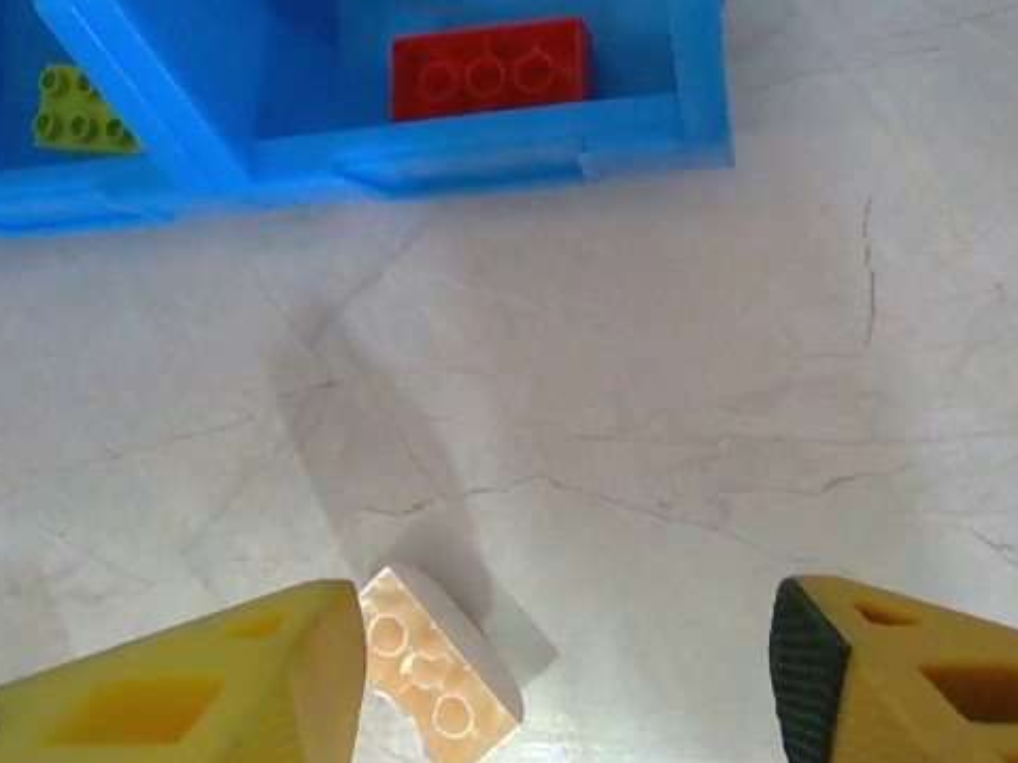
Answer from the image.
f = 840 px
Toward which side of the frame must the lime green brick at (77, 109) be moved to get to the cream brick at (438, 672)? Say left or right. right
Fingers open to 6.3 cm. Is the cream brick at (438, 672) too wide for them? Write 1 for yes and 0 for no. 0
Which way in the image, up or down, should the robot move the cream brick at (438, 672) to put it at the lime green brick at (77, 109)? up
